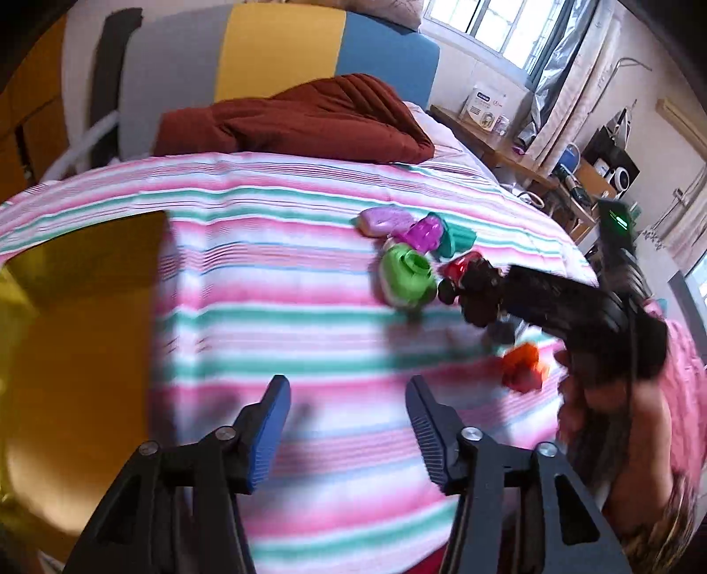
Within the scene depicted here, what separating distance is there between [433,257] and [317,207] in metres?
0.154

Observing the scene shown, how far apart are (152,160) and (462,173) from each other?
2.020ft

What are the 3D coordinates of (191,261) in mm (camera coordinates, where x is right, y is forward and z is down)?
(-149, 227, -45)

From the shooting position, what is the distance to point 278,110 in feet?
1.204

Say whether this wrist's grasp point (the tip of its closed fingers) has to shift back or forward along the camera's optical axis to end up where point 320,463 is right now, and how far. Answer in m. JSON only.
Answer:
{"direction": "forward", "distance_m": 0.028}

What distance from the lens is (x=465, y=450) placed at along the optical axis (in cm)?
6.9

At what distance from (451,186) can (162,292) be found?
1.648 ft

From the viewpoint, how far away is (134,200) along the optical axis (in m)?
0.247

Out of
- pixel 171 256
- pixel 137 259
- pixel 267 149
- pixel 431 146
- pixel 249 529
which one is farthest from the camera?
pixel 431 146

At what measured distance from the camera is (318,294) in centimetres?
23.8

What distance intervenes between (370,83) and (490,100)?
77.8 centimetres

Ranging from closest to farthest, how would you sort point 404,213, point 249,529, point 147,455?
point 147,455 < point 249,529 < point 404,213

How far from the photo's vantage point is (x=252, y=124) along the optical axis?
1.107ft

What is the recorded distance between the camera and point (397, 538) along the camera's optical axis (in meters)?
0.136

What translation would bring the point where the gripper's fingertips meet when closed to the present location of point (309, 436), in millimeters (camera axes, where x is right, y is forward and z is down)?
(-25, 37, 52)

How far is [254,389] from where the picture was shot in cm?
17.5

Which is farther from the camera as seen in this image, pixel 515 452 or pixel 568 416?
pixel 568 416

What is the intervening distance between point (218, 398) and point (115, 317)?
0.410 ft

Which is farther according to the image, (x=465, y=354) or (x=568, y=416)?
(x=465, y=354)

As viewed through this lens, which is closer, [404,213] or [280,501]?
[280,501]

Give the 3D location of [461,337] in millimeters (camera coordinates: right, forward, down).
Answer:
(115, 256, 29)

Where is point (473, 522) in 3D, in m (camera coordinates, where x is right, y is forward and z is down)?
(0.028, 0.041, 0.047)

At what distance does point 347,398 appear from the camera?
191mm

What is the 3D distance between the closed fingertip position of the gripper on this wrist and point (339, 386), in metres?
0.069

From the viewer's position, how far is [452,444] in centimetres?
7.2

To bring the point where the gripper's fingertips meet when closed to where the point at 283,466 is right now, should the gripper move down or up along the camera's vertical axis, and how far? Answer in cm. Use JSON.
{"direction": "down", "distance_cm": 6.7}

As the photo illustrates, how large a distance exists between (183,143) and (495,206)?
0.592 m
